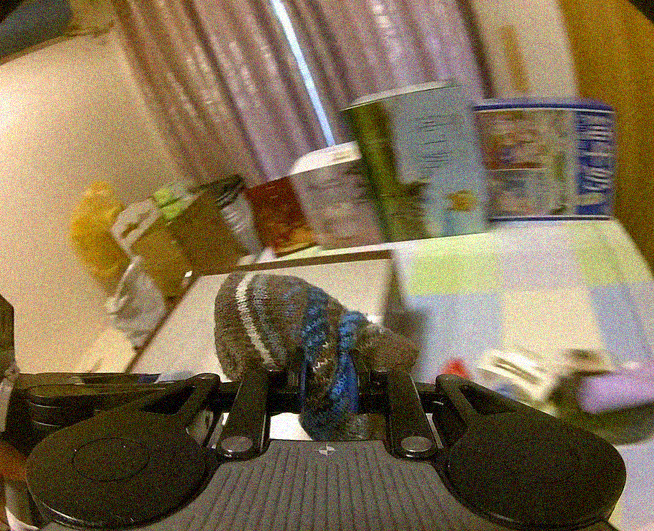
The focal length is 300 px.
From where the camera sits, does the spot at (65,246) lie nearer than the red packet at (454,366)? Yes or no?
no
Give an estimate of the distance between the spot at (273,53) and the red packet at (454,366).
~1488 mm
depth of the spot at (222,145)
~1541 mm
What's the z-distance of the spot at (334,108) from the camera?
~1257 mm
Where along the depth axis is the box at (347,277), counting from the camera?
~393 mm
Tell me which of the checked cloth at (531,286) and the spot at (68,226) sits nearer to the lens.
the checked cloth at (531,286)
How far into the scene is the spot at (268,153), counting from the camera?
~1527 mm
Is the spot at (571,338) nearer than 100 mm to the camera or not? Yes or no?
no
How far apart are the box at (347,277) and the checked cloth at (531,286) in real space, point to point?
~281 mm
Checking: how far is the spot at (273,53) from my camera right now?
~1133 mm
